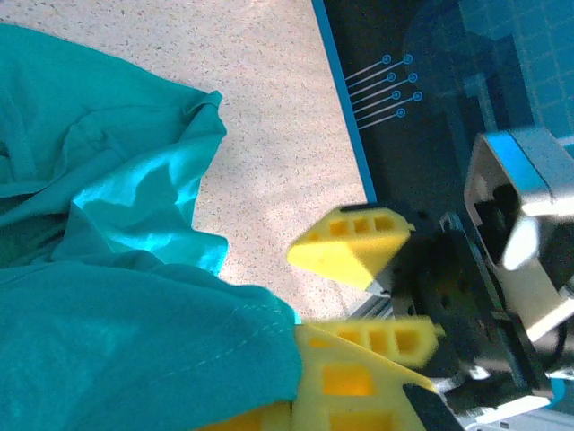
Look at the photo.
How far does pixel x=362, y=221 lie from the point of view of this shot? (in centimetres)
18.6cm
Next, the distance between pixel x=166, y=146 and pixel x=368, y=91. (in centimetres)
53.2cm
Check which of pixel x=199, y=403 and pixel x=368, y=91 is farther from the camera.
pixel x=368, y=91
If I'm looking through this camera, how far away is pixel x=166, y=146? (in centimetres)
31.5cm
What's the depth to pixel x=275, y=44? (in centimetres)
56.5cm
